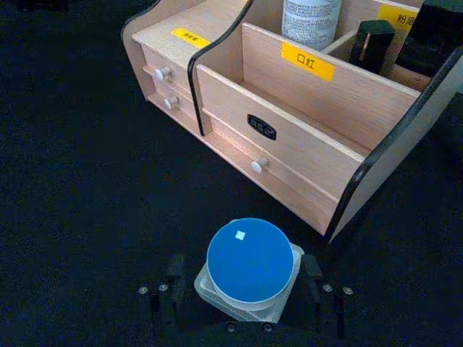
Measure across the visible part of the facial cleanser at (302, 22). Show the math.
True size ≈ 4.3 cm
Opposite edges: (282, 21), (336, 25)
Size in the image = √((336 - 282)² + (25 - 21)²) = 54 px
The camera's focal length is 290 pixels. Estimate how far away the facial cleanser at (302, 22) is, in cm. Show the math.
Distance = focal length × true size / size in the image = 290 × 4.3 / 54 = 23.1 cm
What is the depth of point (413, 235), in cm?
23.0
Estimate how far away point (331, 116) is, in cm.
24.0
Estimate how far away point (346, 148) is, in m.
0.175
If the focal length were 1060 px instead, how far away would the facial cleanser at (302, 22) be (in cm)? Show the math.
Distance = focal length × true size / size in the image = 1060 × 4.3 / 54 = 84.4 cm
